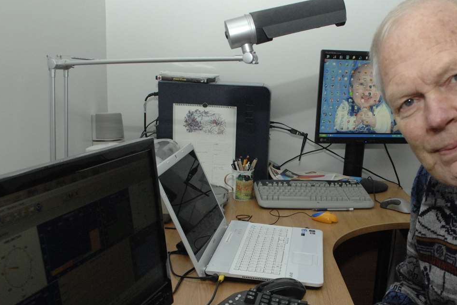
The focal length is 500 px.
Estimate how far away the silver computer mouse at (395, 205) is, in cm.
183.8
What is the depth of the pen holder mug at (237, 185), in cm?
183.1
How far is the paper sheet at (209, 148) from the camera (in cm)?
190.7
